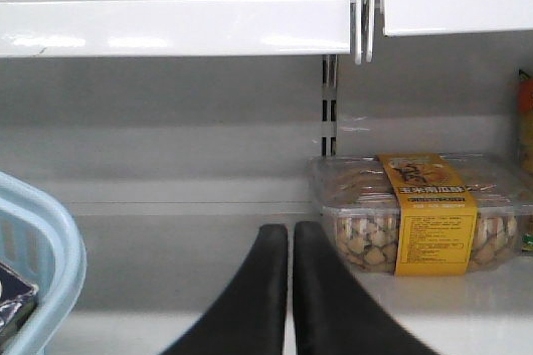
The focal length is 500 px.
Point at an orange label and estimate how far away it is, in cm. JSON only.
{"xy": [438, 217], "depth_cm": 48.3}
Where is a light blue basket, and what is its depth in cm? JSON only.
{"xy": [16, 222], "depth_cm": 28.9}
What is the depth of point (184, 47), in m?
0.25
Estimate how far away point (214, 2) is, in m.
0.25
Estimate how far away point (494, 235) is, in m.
0.50
